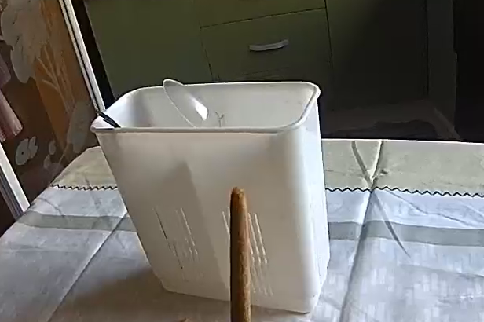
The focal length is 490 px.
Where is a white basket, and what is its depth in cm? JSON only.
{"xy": [174, 173], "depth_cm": 29.5}
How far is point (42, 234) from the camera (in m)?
0.498
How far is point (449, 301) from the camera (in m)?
0.326
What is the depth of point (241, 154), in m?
0.266
